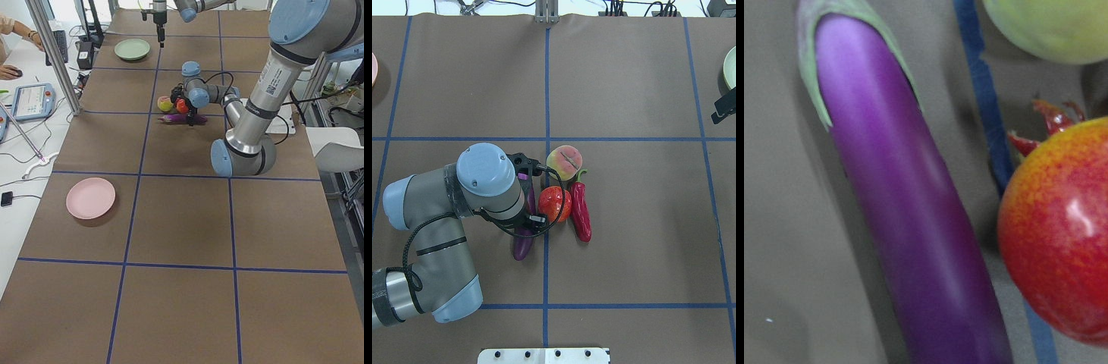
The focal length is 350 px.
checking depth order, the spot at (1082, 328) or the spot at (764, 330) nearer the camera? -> The spot at (1082, 328)
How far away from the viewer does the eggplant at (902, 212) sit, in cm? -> 12.5 cm
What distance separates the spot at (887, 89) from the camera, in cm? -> 12.8 cm
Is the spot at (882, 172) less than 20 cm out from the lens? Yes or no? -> Yes
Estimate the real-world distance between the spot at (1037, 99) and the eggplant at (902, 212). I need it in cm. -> 9.0 cm
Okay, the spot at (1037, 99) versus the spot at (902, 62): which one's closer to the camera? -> The spot at (902, 62)
